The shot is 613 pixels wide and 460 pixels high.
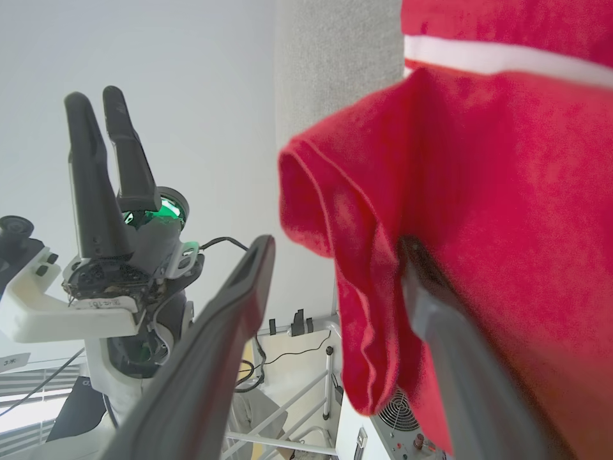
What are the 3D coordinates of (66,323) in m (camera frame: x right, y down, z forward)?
(-0.129, 0.050, 0.175)

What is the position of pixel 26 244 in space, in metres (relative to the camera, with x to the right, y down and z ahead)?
(-0.176, 0.009, 0.204)

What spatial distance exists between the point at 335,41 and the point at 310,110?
74mm

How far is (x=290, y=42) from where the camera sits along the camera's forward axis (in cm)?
33.9

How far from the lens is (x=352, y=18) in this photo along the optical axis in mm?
196

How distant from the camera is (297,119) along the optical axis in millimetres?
333

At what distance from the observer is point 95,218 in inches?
6.89

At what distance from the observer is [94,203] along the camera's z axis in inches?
6.79

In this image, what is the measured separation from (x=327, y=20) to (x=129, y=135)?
0.166 m

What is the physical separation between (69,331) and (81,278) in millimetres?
29

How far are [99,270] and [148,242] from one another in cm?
3.1

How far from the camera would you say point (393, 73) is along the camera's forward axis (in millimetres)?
158

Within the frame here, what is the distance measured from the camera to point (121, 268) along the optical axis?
180mm

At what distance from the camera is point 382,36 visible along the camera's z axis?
16.5 centimetres

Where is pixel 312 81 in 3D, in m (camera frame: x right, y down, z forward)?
(0.006, -0.134, 0.278)

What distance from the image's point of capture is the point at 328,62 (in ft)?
0.786
